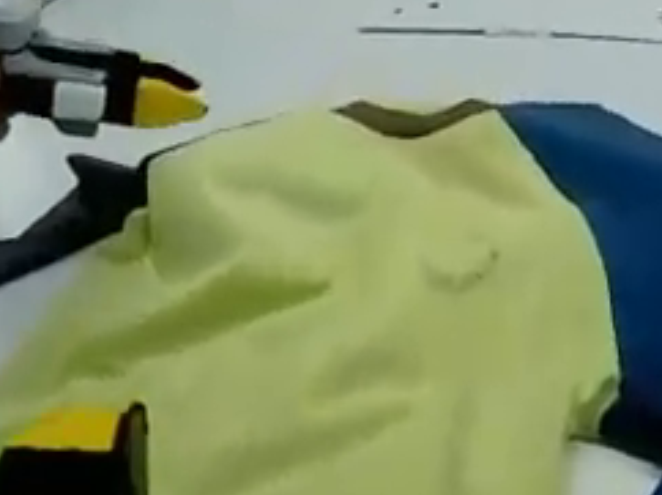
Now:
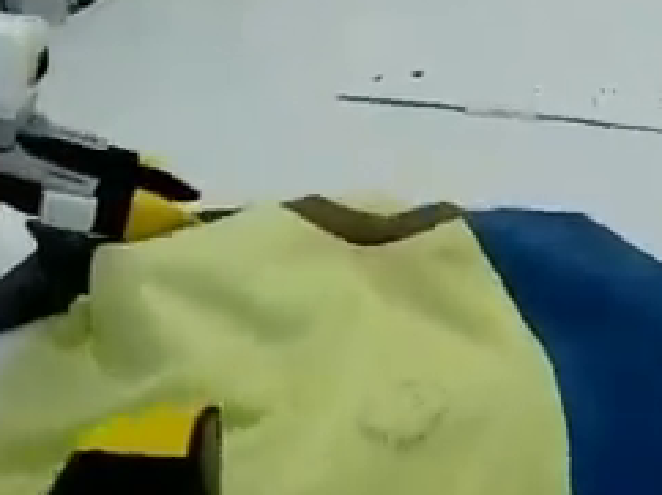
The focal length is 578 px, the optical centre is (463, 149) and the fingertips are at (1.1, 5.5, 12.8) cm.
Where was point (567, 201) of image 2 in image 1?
[582, 96]
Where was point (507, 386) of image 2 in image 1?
[547, 237]
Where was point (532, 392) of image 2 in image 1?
[569, 240]
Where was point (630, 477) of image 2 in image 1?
out of view
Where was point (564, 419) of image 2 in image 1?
[601, 259]
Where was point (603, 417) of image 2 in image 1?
[634, 255]
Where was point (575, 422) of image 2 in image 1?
[610, 261]
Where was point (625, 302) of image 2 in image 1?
[640, 168]
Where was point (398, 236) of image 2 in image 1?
[435, 129]
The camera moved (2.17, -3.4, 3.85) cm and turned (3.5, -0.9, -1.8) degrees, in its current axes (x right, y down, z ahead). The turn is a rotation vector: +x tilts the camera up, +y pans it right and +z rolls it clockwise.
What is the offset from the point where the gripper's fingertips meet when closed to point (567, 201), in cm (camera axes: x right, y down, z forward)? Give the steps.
Match in image 1: (582, 96)
Lens distortion: small
With the camera's turn undone = (582, 96) rotated by (-3.5, 0.9, 1.8) degrees = (592, 135)
Shift in y = 135 - 201 = -66 px
Pixels from centre = 135 - 149 = -14 px
Depth = (focal length * move down - pixels from centre * move ahead) / shift = (578 * (-3.4) - (-14) * 3.85) / (-66) = (-1965.2 - (-53.9)) / (-66) = -1911.3 / (-66) = 29.0 cm
Right of the camera = (x - centre x) * depth / focal length = (567 - 463) * 29.0 / 578 = 5.2 cm
Down from the camera = (y - centre y) * depth / focal length = (201 - 149) * 29.0 / 578 = 2.6 cm
Offset = (right, down, depth) - fingertips = (5.2, 2.6, 29.0) - (1.1, 5.5, 12.8) = (4.1, -2.9, 16.2) cm
Between the fingers? no
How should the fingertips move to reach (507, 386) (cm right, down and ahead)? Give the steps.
Match in image 1: (547, 237)
Lens distortion: too large to triangulate
Estimated depth: about 19.8 cm
Right of the camera: about 1.6 cm
Down from the camera: about 8.7 cm
Offset = (right, down, depth) - fingertips = (1.6, 8.7, 19.8) - (1.1, 5.5, 12.8) = (0.5, 3.2, 7.0) cm
Between the fingers? no
